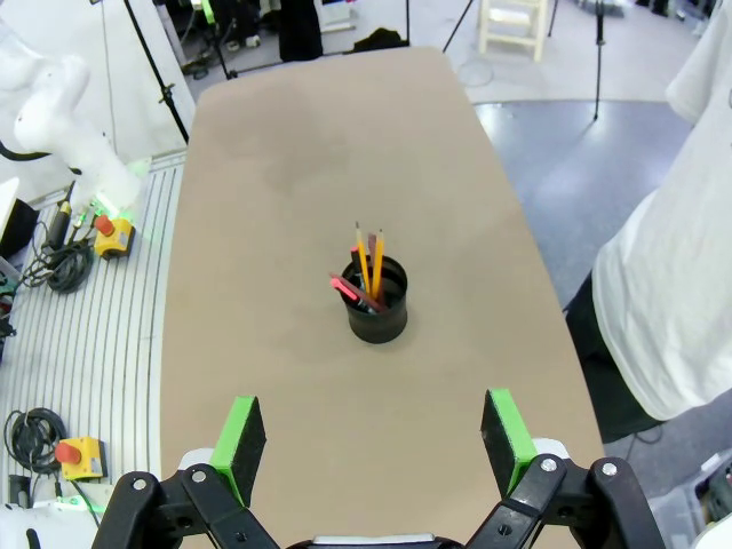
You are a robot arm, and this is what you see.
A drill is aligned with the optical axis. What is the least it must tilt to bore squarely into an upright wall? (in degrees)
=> 60
